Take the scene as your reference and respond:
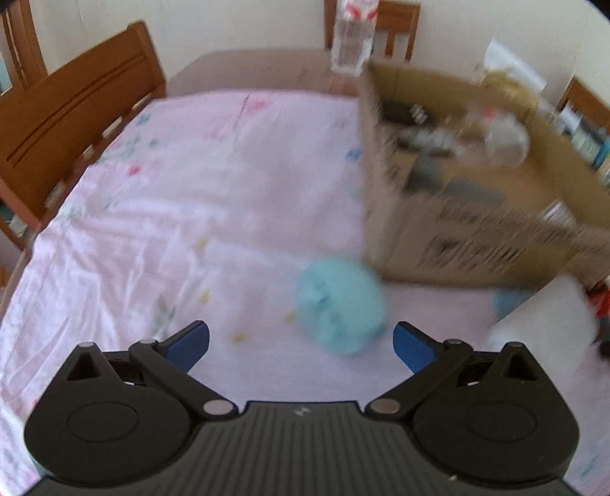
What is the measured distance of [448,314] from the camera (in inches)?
6.50

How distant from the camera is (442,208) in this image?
0.117 meters

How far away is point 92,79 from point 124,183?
0.271 metres

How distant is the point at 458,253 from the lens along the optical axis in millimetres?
144

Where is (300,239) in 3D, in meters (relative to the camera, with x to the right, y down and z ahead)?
(-0.001, -0.011, 0.194)

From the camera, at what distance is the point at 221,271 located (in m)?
0.177

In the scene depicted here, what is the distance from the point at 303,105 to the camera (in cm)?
30.6

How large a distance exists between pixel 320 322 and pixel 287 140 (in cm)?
18.6

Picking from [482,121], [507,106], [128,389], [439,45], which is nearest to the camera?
[128,389]

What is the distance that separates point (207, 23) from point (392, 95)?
1.127 m

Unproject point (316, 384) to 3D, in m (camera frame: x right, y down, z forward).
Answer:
(0.008, 0.069, 0.143)

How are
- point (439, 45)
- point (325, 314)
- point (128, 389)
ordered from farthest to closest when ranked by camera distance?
point (439, 45), point (325, 314), point (128, 389)

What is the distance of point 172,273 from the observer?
0.175 metres

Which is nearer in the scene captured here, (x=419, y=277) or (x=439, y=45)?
(x=419, y=277)

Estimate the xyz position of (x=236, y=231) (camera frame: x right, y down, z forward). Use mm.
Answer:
(-46, -18, 195)

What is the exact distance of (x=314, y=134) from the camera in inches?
10.66

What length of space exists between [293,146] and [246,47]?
1.110 meters

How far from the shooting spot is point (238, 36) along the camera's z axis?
3.066 feet

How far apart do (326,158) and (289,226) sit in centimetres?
8.9

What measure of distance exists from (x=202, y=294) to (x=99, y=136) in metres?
0.383

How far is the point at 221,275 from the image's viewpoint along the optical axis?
17.6 centimetres

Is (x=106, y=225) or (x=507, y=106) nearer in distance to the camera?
(x=106, y=225)

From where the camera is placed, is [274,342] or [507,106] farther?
[507,106]
